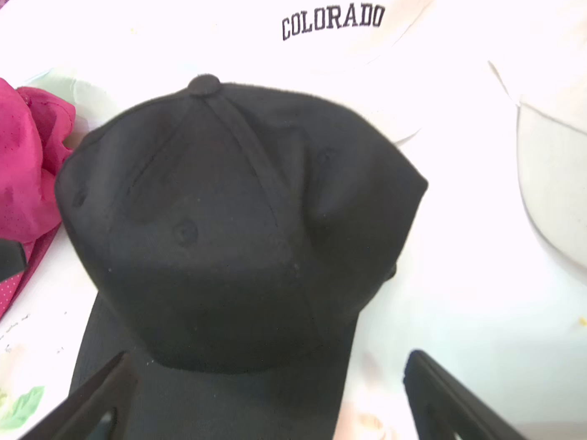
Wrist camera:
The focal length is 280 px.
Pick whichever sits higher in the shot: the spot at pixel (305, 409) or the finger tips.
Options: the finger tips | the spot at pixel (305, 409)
the finger tips
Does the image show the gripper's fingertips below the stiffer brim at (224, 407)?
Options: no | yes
no
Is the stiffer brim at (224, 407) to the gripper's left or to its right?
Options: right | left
left
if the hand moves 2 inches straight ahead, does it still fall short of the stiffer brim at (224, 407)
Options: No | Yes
No
